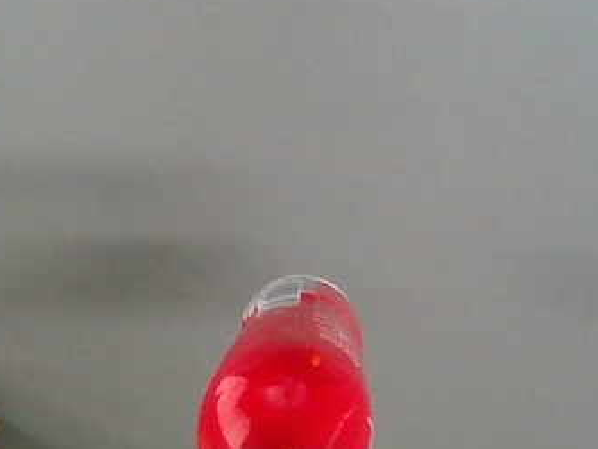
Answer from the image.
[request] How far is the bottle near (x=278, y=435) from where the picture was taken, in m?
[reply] 0.152 m
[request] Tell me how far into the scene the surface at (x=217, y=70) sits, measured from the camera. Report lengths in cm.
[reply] 52.7 cm
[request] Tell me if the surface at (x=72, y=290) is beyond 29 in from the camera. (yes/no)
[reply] no
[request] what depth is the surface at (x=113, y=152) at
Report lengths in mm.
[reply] 549 mm
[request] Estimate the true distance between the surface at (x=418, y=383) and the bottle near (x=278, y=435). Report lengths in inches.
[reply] 19.2 in
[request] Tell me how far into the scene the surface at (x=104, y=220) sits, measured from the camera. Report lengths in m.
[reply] 0.568 m
